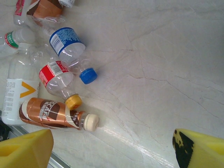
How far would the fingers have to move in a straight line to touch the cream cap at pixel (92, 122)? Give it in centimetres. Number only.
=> 16.7
